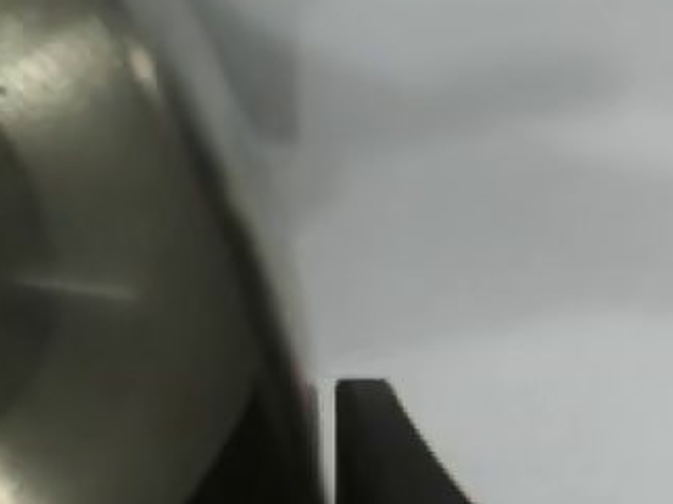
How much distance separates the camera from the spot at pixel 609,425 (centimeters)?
18.5
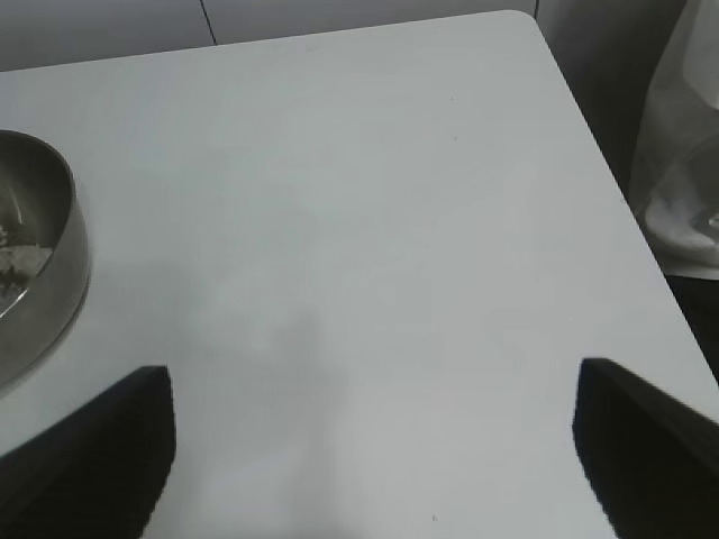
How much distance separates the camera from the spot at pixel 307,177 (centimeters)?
49.1
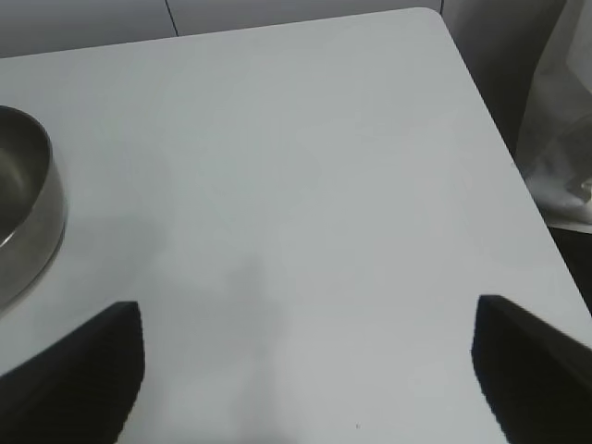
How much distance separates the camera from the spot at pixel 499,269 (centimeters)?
38.2
